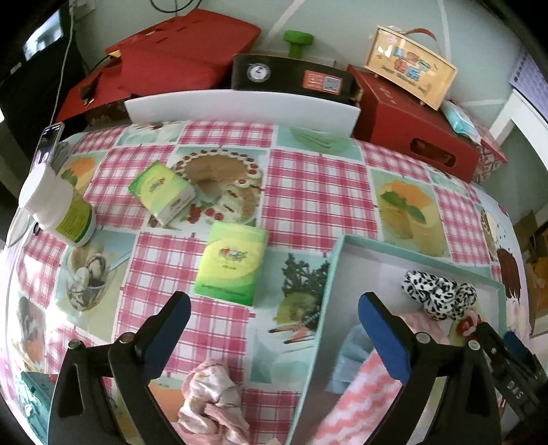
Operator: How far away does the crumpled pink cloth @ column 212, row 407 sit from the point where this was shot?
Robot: Approximately 10.2 centimetres
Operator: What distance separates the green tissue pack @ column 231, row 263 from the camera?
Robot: Approximately 15.3 centimetres
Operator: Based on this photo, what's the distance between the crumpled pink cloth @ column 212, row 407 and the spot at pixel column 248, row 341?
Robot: Approximately 6.2 centimetres
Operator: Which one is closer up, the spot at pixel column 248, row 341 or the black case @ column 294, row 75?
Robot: The spot at pixel column 248, row 341
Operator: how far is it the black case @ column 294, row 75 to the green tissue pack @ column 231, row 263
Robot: Approximately 27.0 centimetres
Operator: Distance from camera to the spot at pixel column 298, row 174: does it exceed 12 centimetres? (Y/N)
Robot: Y
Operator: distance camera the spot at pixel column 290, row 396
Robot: Approximately 13.0 centimetres
